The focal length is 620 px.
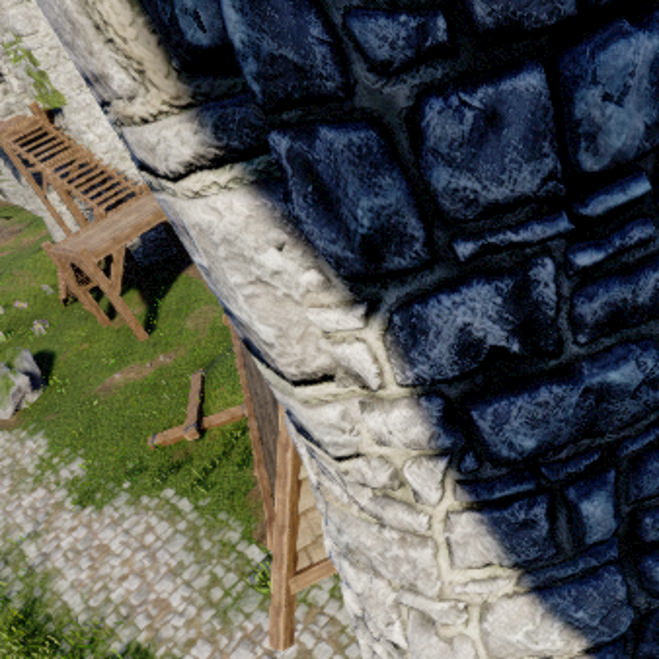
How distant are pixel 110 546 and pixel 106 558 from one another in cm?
32

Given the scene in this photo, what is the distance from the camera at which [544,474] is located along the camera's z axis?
228cm

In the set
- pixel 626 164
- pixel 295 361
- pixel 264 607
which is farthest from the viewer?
pixel 264 607

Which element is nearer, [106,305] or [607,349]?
[607,349]

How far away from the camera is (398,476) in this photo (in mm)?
2501

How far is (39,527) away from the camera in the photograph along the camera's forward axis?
15524 millimetres

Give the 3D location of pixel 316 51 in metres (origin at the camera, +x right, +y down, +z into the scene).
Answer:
(-0.02, -0.68, 1.70)

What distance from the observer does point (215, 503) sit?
13544 millimetres

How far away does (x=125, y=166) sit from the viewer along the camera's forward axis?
25.0 meters

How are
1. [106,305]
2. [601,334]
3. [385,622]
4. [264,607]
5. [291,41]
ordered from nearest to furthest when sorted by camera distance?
[291,41]
[601,334]
[385,622]
[264,607]
[106,305]

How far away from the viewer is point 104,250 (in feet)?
66.8

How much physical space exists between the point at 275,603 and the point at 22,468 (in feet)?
51.3

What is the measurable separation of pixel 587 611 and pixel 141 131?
255cm

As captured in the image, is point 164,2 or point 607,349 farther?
point 607,349

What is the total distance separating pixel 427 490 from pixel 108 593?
12169 mm

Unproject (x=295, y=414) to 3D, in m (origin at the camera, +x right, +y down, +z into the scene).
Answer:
(-0.13, 0.36, 2.62)

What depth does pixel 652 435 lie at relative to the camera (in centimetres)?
226

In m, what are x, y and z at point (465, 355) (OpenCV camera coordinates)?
(0.46, 0.09, 2.08)

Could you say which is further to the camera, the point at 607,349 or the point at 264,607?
the point at 264,607

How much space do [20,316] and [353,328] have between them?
29.5m

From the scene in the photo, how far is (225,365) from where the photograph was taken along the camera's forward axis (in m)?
17.5

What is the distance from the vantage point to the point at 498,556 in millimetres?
2439

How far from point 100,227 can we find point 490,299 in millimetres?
22198
